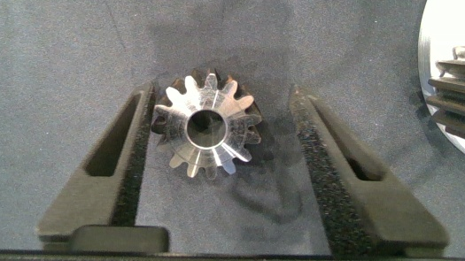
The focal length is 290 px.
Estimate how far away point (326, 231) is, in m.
0.085
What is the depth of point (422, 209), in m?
0.069
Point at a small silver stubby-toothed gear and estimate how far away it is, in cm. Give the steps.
Position in the image: (193, 134)
Edge pixels: (161, 138), (256, 111)
Apparent span = √((256 − 161)² + (138 − 111)²) = 99 px
Physical span ≈ 4.0 cm
Depth = focal length × physical span / apparent span = 290 × 4.0 / 99 = 11.7 cm
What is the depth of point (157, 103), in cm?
11.6
